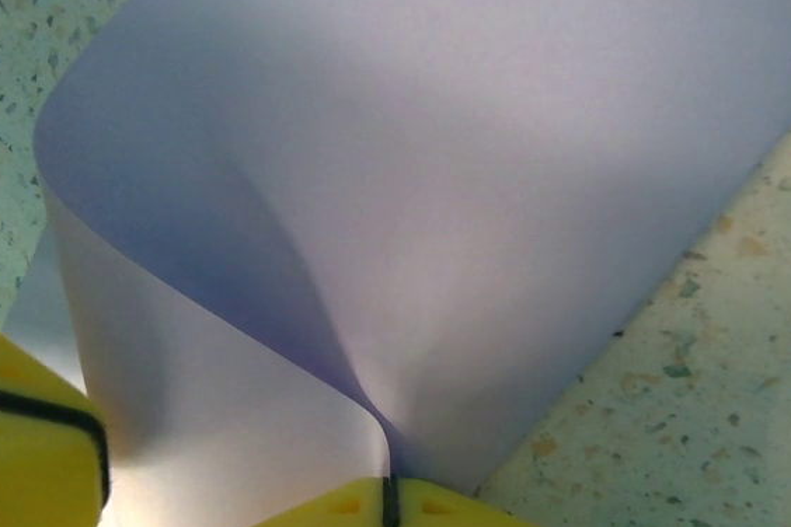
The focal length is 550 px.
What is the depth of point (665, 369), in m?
0.08
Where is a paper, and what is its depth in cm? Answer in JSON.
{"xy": [413, 178], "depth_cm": 8.4}
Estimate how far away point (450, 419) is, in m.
0.09
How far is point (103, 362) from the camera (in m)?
0.11
